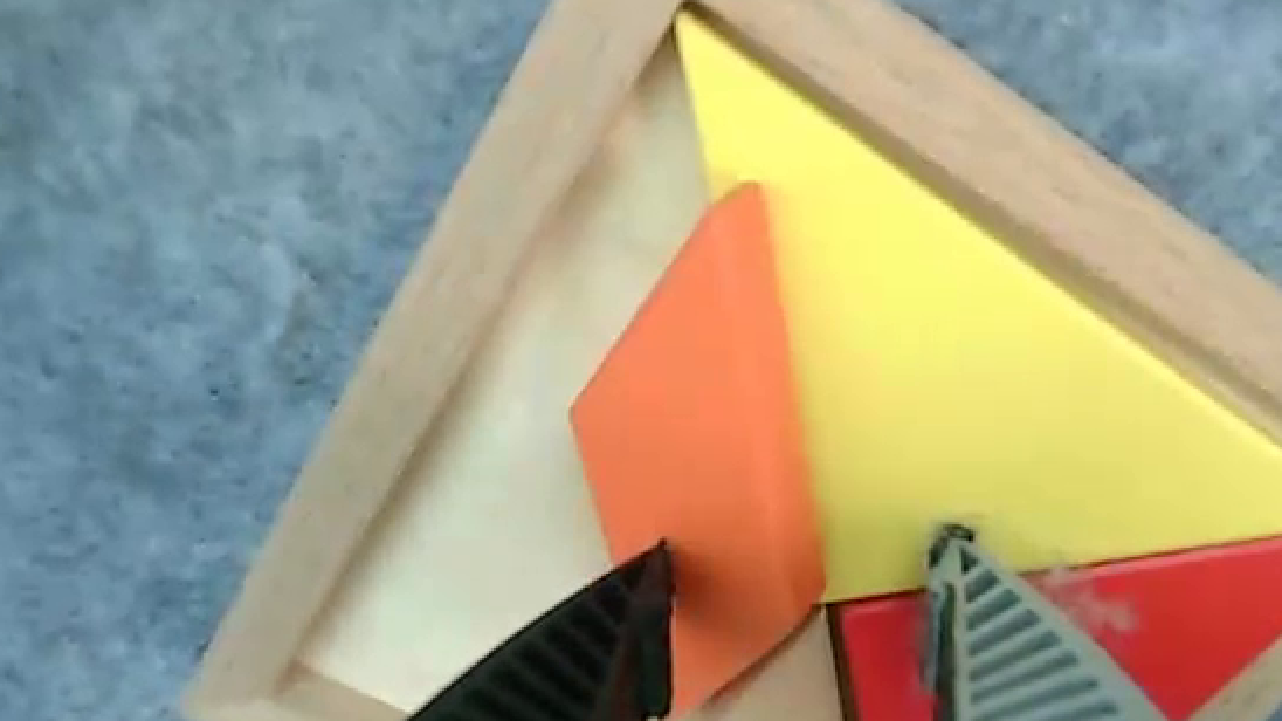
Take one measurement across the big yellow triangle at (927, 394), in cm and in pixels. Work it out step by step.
Physical span ≈ 3.9 cm
Edges: (821, 541), (1025, 261)
Span in the image = √((1025 - 821)² + (541 - 261)²) = 346 px
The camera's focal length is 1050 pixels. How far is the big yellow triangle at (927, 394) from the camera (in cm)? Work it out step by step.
Depth = focal length × physical span / span in the image = 1050 × 3.9 / 346 = 11.8 cm
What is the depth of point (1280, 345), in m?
0.107
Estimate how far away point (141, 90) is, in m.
0.104
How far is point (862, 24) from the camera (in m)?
0.093
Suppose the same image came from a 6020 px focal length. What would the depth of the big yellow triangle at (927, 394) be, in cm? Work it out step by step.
Depth = focal length × physical span / span in the image = 6020 × 3.9 / 346 = 67.9 cm
